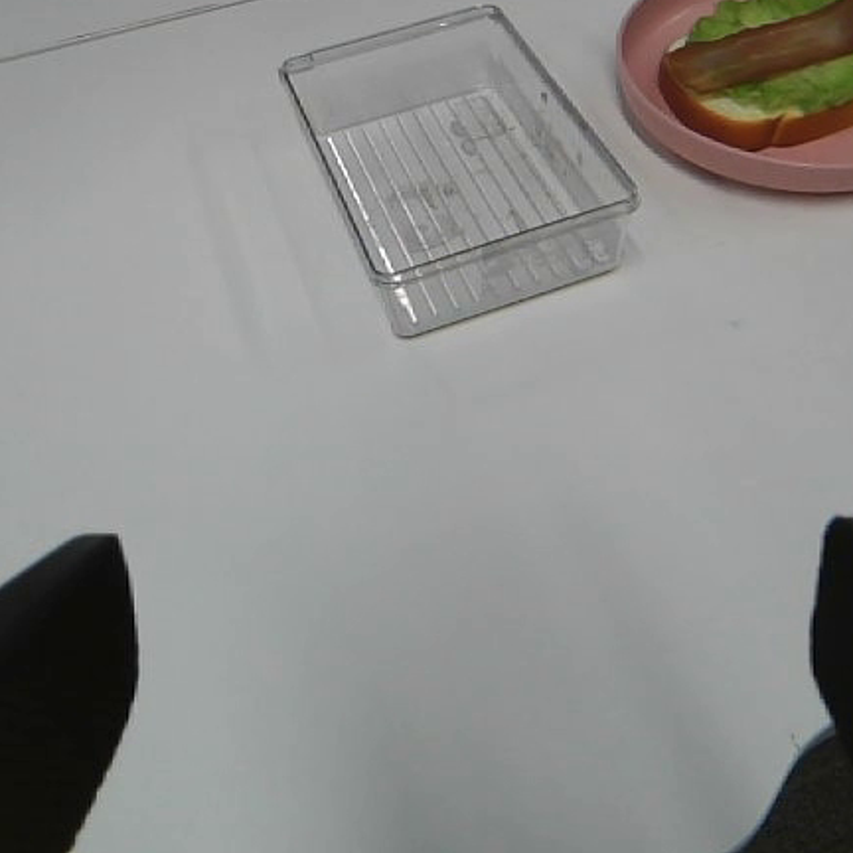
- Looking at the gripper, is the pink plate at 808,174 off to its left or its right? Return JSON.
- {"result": "right"}
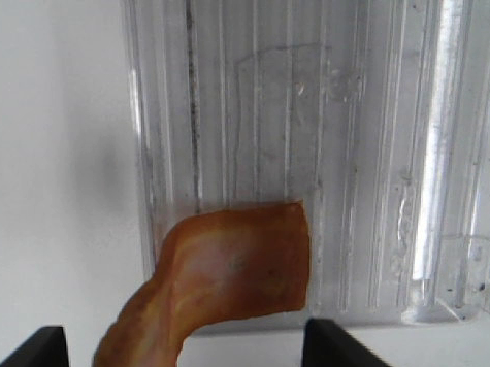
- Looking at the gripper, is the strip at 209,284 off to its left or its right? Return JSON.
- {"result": "right"}
